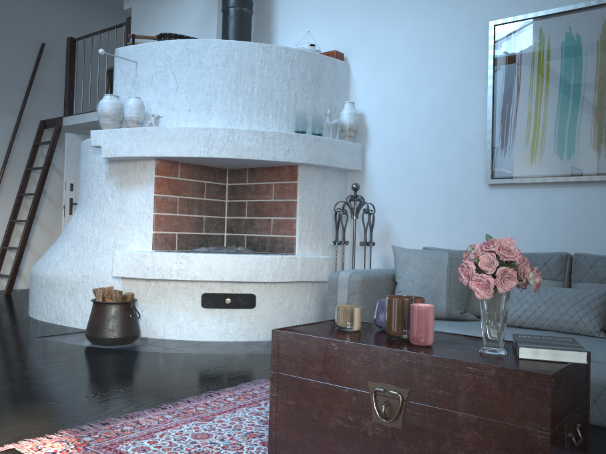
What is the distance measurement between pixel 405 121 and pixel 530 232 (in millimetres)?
1317

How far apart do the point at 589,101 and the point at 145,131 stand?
311cm

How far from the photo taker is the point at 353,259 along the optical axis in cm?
461

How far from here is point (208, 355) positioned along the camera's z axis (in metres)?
3.92

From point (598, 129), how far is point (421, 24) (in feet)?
5.28

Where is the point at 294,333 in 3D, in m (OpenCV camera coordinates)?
(-0.03, 0.35, 1.98)

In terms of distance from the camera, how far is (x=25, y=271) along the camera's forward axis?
7721 millimetres

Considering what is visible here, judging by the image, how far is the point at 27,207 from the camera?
7733mm

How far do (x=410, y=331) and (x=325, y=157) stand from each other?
2957 millimetres

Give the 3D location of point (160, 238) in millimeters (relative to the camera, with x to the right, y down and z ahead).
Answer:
(-1103, 88, 4571)

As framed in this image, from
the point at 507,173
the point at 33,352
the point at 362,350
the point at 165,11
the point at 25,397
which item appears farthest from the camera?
the point at 165,11

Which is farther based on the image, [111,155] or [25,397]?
[111,155]

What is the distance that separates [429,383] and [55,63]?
307 inches

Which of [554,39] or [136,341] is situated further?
[136,341]

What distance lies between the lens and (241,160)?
448 cm

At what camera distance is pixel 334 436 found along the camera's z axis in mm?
1874

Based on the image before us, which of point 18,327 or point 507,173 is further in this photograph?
point 18,327

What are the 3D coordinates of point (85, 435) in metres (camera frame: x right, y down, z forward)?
(-0.85, 0.82, 2.32)

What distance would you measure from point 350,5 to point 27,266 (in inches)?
212

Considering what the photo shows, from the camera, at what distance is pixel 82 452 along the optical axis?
215 cm

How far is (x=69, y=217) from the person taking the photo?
752 centimetres

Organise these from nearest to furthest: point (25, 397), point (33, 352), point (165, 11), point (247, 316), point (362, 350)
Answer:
point (362, 350) < point (25, 397) < point (33, 352) < point (247, 316) < point (165, 11)

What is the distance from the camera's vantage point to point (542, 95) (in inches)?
160
